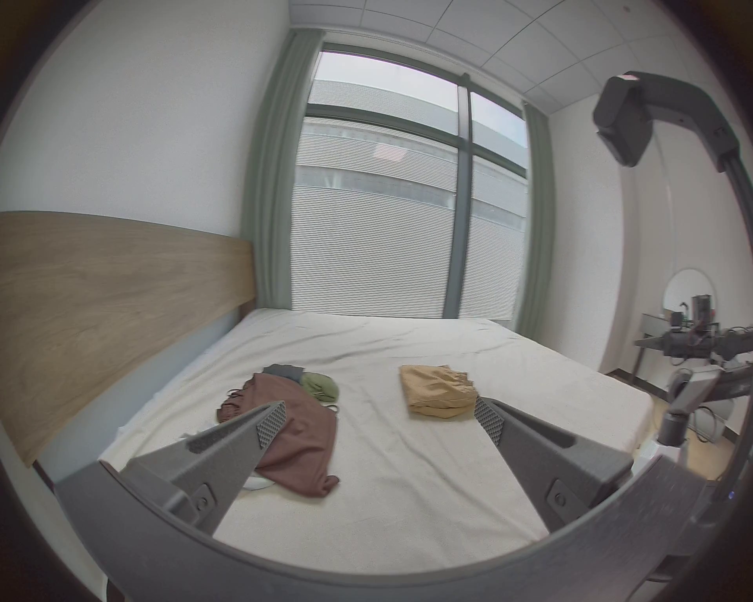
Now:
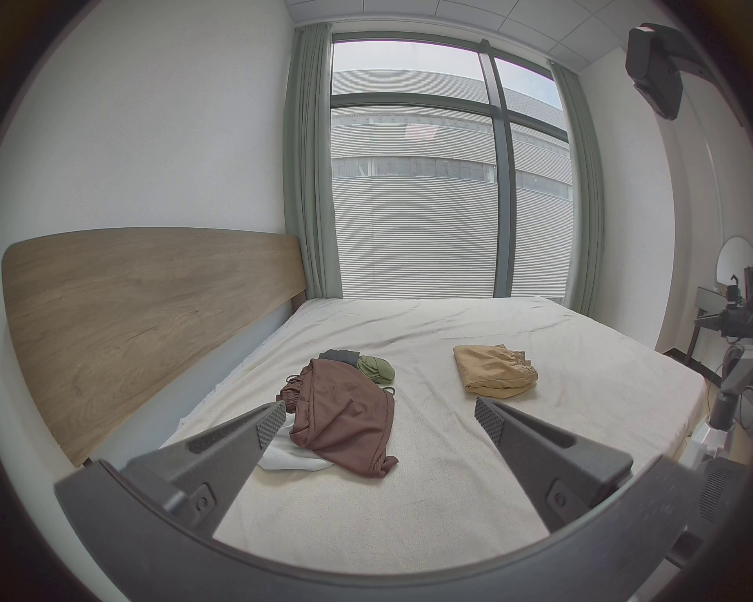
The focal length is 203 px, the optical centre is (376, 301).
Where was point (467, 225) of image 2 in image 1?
[422, 247]
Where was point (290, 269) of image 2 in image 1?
[240, 275]
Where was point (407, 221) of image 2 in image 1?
[364, 238]
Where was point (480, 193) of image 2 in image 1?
[438, 217]
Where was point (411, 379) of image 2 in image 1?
[356, 397]
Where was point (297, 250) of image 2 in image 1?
[250, 256]
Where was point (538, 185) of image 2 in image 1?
[493, 215]
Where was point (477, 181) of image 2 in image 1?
[436, 206]
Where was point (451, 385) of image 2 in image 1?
[396, 404]
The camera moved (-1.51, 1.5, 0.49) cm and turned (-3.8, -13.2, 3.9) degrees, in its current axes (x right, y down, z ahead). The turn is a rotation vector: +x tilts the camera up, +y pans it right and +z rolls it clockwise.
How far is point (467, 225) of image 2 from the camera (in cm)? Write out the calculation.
Match in image 1: (422, 247)
Lens distortion: too large to triangulate
Depth ≈ 151.2 cm
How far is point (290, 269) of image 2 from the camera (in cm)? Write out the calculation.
Match in image 1: (240, 275)
Lens distortion: too large to triangulate
Depth ≈ 120.9 cm
